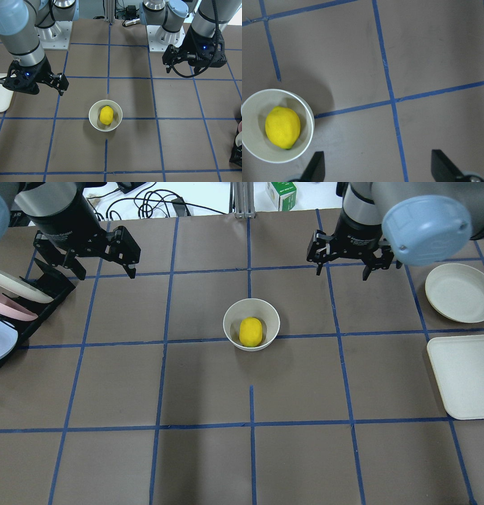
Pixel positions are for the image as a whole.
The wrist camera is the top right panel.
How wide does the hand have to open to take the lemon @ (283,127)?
7.6 centimeters

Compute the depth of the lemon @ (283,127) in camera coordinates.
35.7 centimeters

